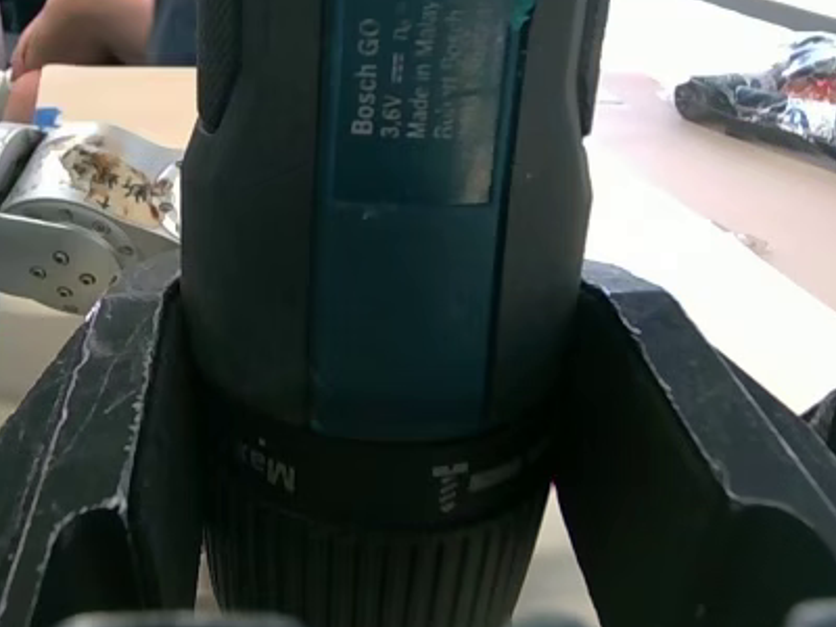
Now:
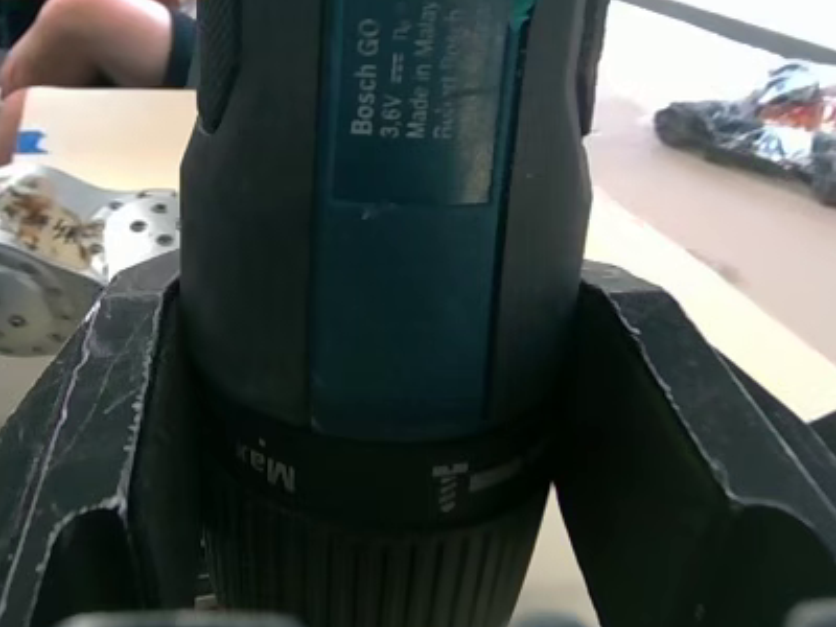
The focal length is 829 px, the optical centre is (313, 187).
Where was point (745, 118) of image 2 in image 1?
[767, 91]
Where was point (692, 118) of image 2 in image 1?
[714, 91]
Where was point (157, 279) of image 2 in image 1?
on the gripper
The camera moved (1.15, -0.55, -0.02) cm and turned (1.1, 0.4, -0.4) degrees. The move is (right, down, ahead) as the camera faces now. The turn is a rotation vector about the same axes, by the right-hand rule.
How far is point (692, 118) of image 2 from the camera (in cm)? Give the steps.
Same point in image 1: (714, 91)
Lens distortion: small
Without the rotation = (714, 91) rotated by (-1.1, -0.4, 0.4) degrees = (707, 110)
Shift in x = 707 − 692 = 15 px
Pixels from centre = 707 − 313 = 394 px
Depth = (focal length × move right − pixels from centre × move ahead) ÷ shift = (829 × 1.15 − 394 × (-0.02)) ÷ 15 = (953.35 − (-7.88)) ÷ 15 = 961.23 ÷ 15 = 64.1 cm
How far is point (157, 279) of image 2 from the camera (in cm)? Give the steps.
Same point in image 1: it moves with the camera, so can't triangulate
Depth ≈ 8.2 cm
